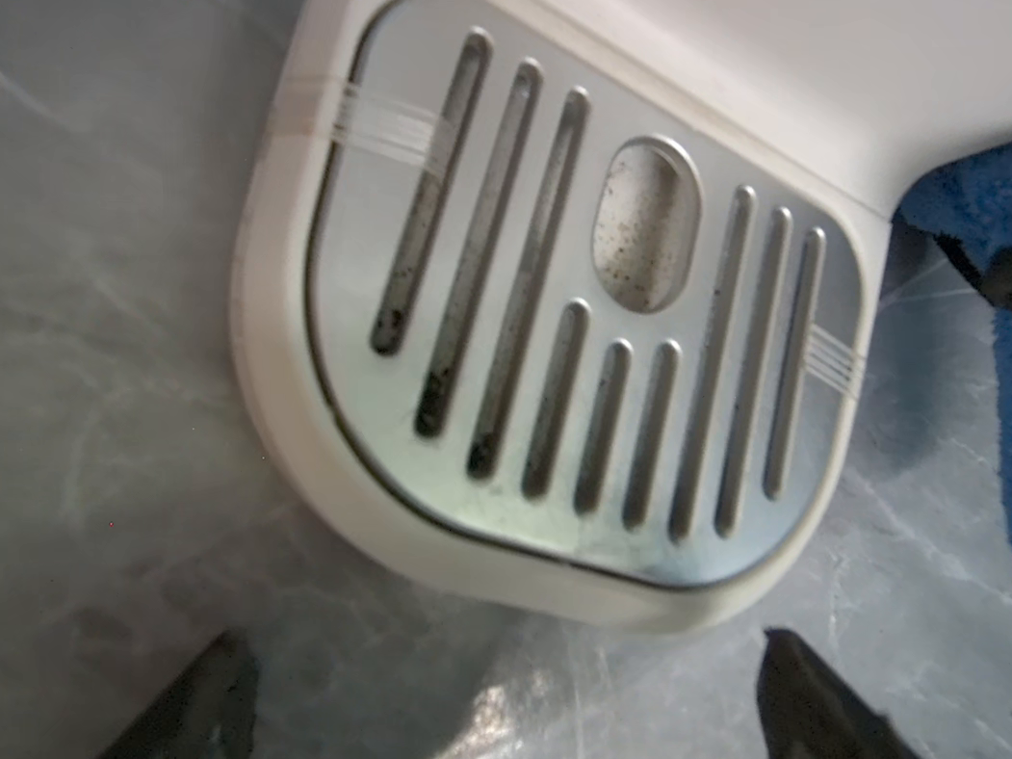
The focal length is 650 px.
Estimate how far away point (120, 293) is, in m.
0.096
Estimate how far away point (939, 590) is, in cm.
16.7
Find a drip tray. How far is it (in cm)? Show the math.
Location: (585, 299)
Opposite edges: (438, 522), (679, 120)
Span in pixels = sqrt((679 - 438)^2 + (522 - 120)^2) = 469 px
True span ≈ 7.3 cm
Distance = focal length * true span / span in pixels = 650 * 7.3 / 469 = 10.1 cm
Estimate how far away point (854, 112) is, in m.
0.121
